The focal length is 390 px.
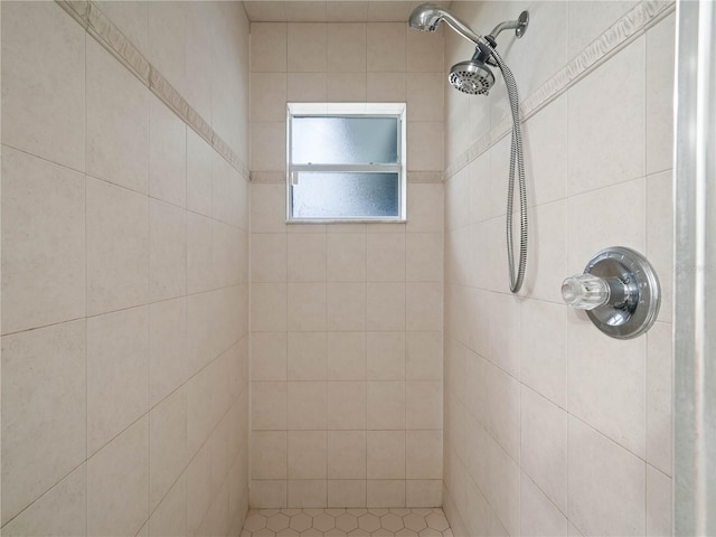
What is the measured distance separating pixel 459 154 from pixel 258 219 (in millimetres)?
1124

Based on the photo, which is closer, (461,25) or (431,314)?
(461,25)

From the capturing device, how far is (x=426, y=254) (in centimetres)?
219

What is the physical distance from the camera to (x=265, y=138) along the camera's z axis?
2156 mm

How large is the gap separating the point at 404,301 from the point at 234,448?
114 cm

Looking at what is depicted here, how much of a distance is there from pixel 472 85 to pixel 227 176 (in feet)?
3.59

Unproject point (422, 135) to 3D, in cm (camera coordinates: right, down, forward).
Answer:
(37, -75, 219)

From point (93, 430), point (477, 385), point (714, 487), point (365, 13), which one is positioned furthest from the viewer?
point (365, 13)

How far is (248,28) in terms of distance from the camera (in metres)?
2.13

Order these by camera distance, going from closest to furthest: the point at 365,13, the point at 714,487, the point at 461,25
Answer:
1. the point at 714,487
2. the point at 461,25
3. the point at 365,13

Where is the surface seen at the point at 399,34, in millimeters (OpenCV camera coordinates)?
(235, -1315, 2160)

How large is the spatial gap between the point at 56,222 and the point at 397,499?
2.16m

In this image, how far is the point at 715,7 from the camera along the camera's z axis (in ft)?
0.82

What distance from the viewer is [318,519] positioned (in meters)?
2.05

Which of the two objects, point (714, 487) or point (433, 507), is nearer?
point (714, 487)

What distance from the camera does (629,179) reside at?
0.78m

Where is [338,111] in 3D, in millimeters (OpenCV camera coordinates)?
(-114, -919, 2252)

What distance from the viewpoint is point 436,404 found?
7.19ft

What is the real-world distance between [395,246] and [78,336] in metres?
1.64

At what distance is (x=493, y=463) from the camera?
1454 millimetres

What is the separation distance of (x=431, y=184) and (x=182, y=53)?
1.38 m

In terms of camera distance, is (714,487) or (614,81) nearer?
(714,487)

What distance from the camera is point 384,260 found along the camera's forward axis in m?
2.18
